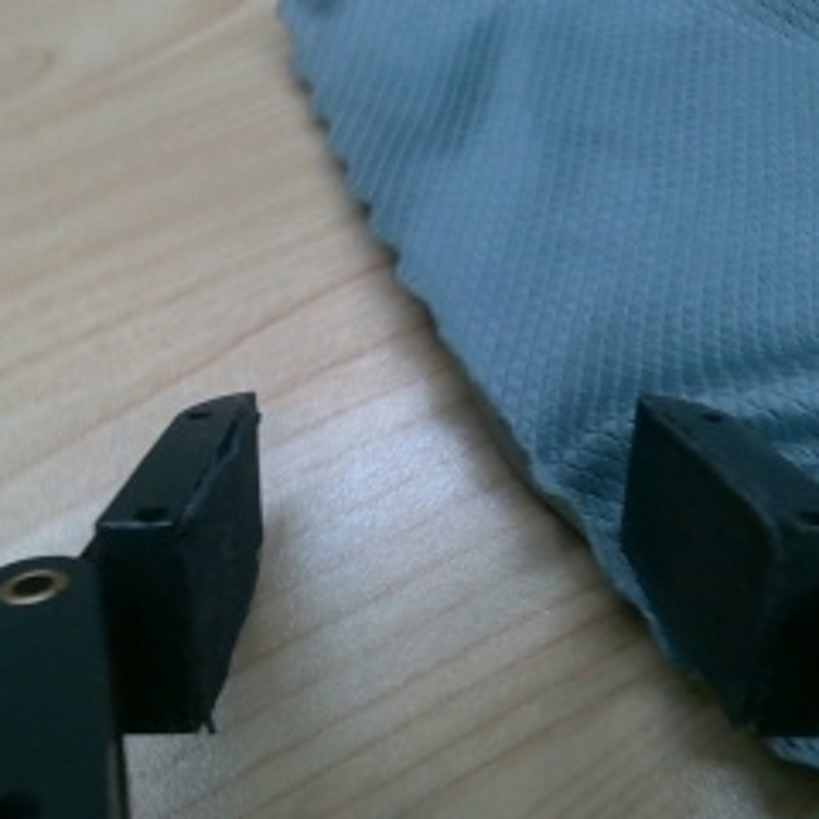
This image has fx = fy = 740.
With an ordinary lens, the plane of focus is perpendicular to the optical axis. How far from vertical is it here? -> Approx. 59 degrees
